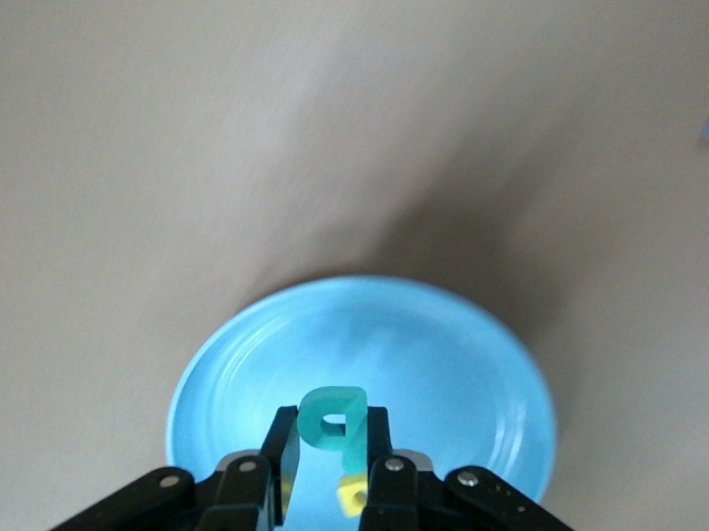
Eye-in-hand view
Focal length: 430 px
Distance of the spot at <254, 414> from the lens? 228 mm
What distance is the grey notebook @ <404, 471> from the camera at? I don't see any grey notebook in this image.
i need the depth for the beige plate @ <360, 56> There isn't a beige plate in this view.
